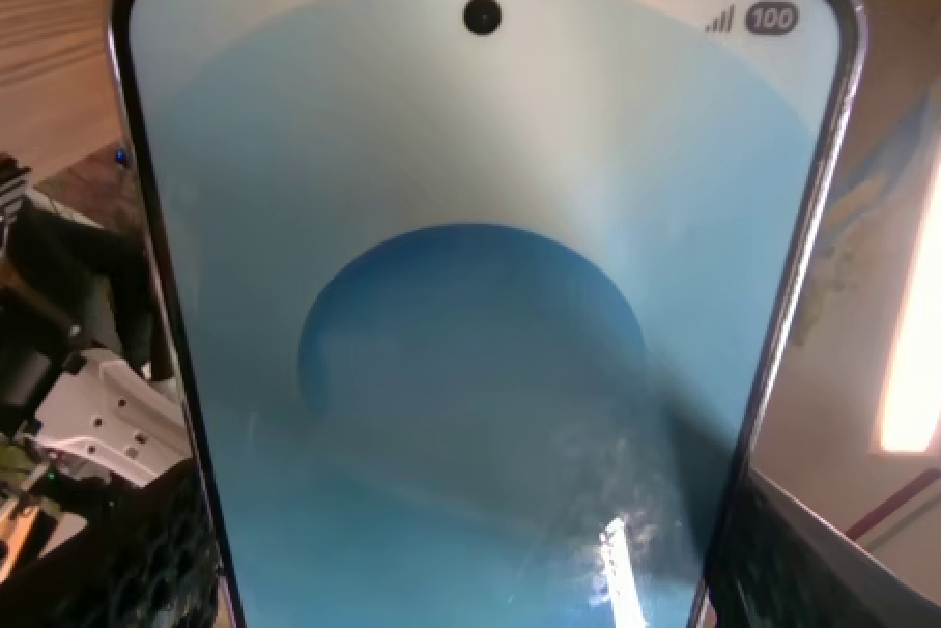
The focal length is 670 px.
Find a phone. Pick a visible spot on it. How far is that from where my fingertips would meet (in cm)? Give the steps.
Where the fingertips would meet: at (461, 495), depth ≈ 9.5 cm
Phone: at (481, 150), depth ≈ 6.8 cm
Ahead = object depth - fingertip depth = 6.8 - 9.5 = -2.7 cm
Right of the fingertips ≈ 0.2 cm
Down from the fingertips ≈ -4.4 cm
Total distance = √(ahead² + right² + down²) = √((-2.7)² + 0.2² + (-4.4)²) = 5.2 cm
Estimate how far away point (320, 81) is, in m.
0.065
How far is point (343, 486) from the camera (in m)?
0.084
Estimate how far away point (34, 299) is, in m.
0.461
